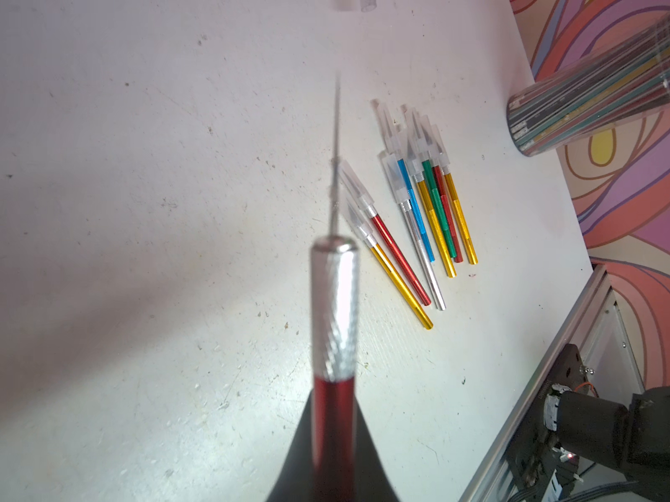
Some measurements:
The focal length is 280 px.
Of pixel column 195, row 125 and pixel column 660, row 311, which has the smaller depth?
pixel column 195, row 125
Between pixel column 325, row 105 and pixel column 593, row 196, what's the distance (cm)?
51.0 centimeters
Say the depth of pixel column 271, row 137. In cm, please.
19.6 centimeters
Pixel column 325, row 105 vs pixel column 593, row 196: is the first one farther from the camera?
no
